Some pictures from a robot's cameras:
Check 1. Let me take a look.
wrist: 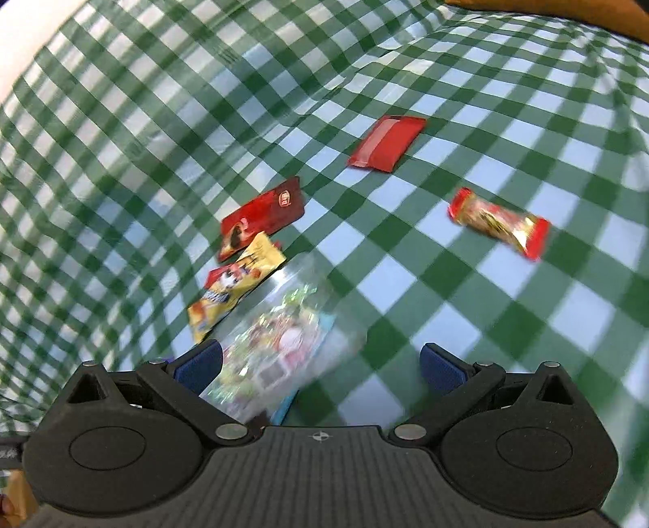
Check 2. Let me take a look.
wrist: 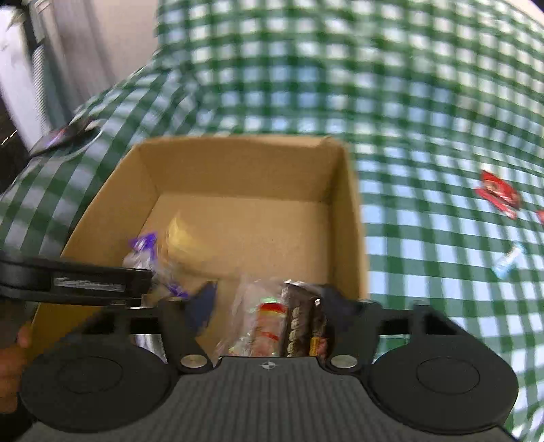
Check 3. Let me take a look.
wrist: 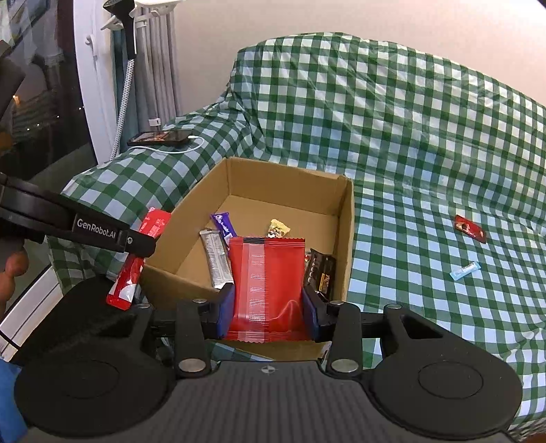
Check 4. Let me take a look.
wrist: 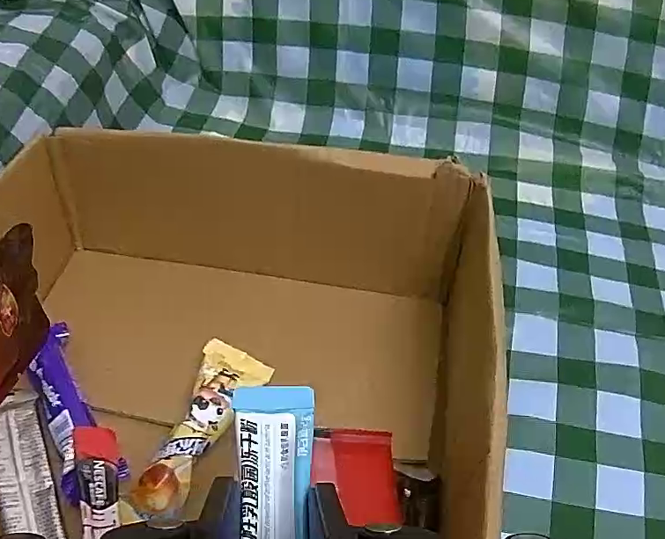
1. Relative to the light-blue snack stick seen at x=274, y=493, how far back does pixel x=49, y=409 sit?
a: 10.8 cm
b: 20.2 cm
b
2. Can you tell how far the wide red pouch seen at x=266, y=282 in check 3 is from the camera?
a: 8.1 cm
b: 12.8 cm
b
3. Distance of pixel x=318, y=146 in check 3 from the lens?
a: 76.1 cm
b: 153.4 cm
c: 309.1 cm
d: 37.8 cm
a
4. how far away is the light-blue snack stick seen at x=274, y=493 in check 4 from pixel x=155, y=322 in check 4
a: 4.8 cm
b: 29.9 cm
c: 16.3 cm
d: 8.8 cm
b
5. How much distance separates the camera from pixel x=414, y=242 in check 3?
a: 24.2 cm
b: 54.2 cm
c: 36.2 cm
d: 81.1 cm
b
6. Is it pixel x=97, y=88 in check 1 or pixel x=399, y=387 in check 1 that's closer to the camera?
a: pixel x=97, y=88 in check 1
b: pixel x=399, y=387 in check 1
b
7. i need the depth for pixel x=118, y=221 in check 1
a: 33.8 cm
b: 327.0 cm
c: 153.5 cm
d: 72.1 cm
a
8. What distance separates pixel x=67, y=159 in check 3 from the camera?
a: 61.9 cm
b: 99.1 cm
b
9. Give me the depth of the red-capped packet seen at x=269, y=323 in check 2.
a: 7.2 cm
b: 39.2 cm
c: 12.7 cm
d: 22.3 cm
d
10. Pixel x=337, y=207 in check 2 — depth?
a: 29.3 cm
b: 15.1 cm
a
